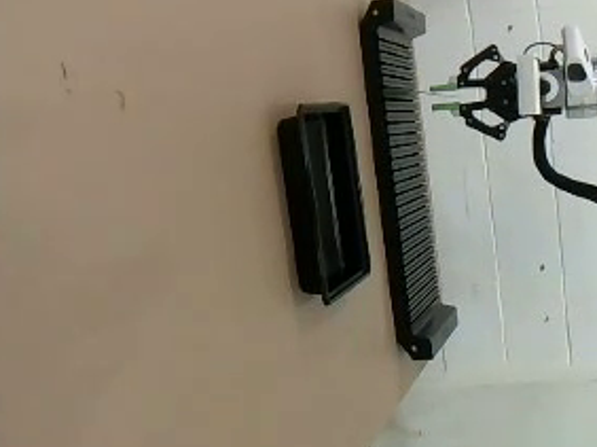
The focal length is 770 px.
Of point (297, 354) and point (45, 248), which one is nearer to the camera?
point (45, 248)

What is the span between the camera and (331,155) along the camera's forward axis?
811 millimetres

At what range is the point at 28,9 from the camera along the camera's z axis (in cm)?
41.0

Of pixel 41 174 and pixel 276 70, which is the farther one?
pixel 276 70

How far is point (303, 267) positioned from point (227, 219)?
13.1 centimetres

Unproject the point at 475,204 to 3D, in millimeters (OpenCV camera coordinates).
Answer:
(492, -57, 2112)

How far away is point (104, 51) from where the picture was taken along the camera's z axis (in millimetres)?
477

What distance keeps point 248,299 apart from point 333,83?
0.327 meters

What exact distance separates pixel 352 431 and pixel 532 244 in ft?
4.541

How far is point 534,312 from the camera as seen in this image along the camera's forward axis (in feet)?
6.836

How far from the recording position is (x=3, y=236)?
38.2 centimetres

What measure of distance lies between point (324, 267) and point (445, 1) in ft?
5.074

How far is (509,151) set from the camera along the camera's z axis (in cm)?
205.3

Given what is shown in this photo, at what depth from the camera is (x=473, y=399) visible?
7.038 feet

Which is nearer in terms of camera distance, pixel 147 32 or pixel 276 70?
pixel 147 32

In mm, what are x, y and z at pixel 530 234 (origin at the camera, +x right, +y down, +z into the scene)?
(639, 24, 2058)

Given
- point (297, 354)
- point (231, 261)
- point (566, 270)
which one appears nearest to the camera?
point (231, 261)

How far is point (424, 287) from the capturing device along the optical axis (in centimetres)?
107.3

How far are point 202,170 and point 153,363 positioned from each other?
0.157m

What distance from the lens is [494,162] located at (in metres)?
2.072

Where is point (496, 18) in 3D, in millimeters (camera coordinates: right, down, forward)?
(523, -571, 2006)

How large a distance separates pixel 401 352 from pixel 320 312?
0.931 feet

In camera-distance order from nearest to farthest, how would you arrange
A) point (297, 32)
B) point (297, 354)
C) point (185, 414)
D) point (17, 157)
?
point (17, 157), point (185, 414), point (297, 354), point (297, 32)
